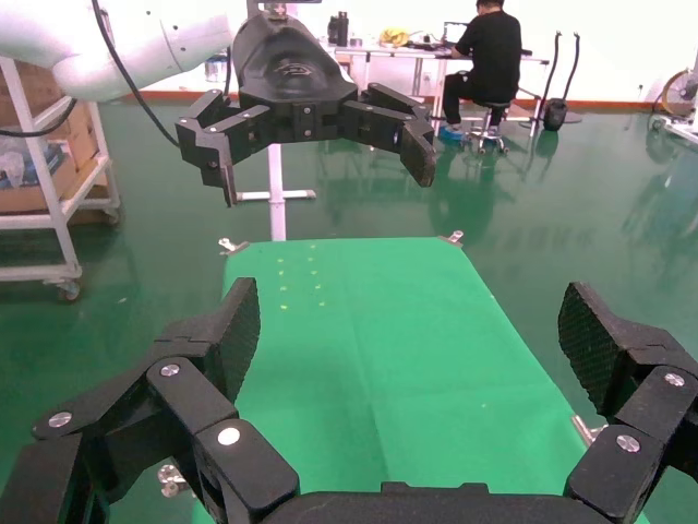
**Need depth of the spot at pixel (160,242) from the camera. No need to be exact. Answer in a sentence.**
Looking through the camera, the spot at pixel (160,242) is about 2.14 m away.

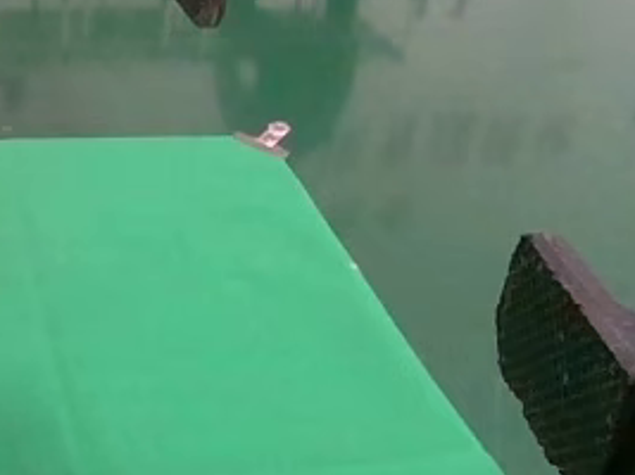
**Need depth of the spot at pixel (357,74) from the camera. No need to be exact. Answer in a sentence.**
Looking through the camera, the spot at pixel (357,74) is about 2.74 m away.

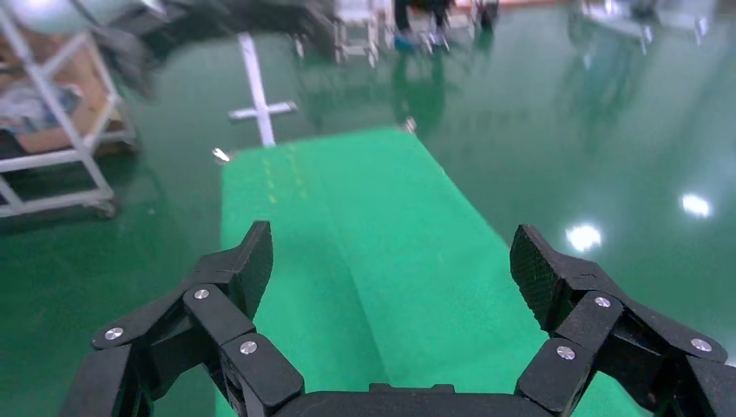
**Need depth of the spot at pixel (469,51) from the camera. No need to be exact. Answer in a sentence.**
Looking through the camera, the spot at pixel (469,51) is about 3.20 m away.

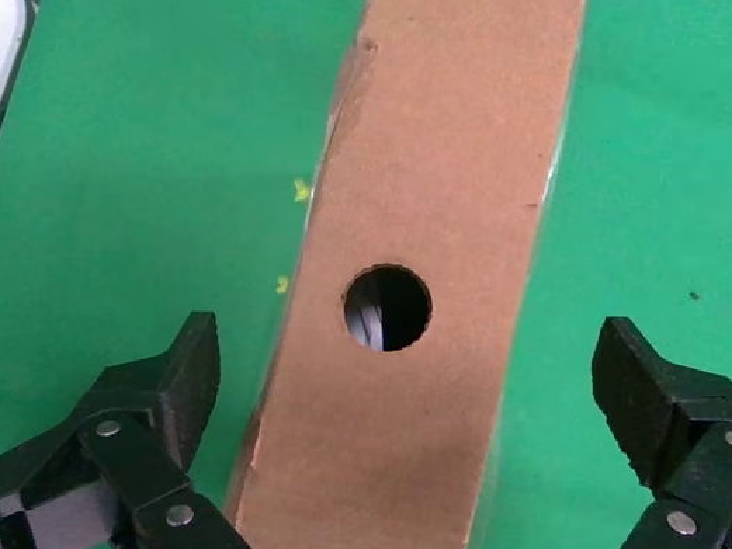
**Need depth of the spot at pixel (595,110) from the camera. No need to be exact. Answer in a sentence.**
Looking through the camera, the spot at pixel (595,110) is about 0.38 m away.

